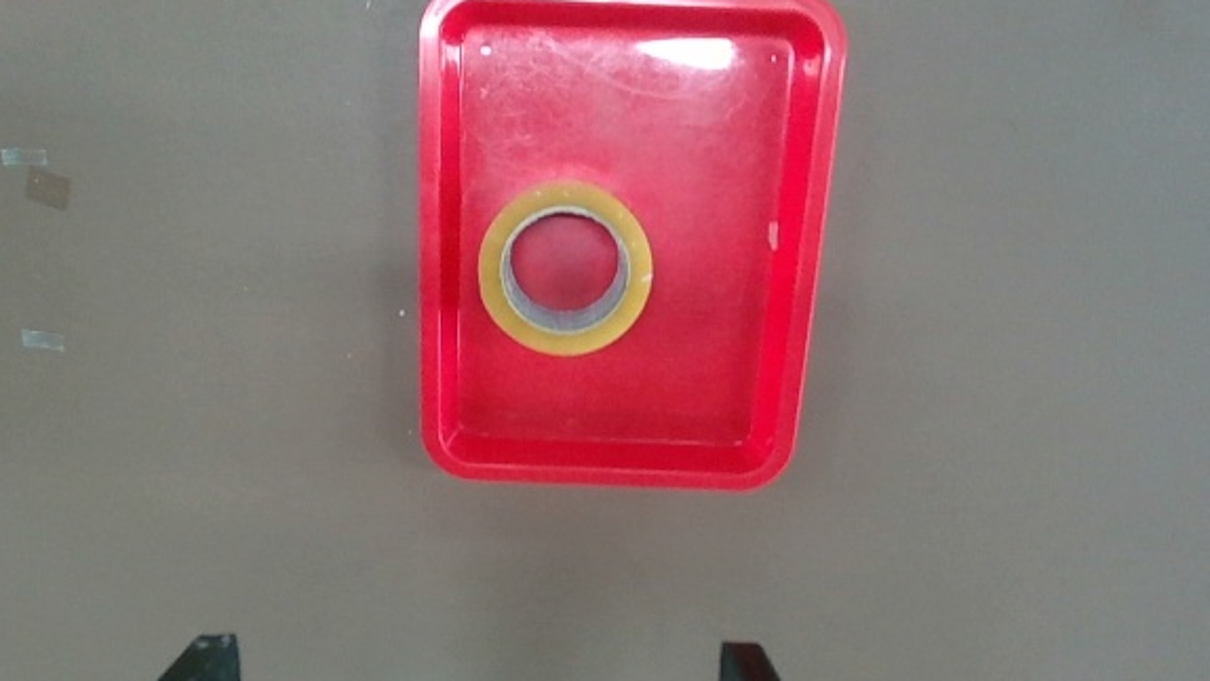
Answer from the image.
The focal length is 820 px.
Can I get the width of the tape near (568,268)? Reply in plain English. -> Somewhere near 11.3 cm.
Please tell me the depth of the tray near (456,235) as seen from the camera. Reply in plain English. -> Roughly 55.9 cm from the viewpoint.
Judging from the image, how far is the tray near (456,235) from the tape near (568,268)? Reply in plain English. -> About 8.1 cm.
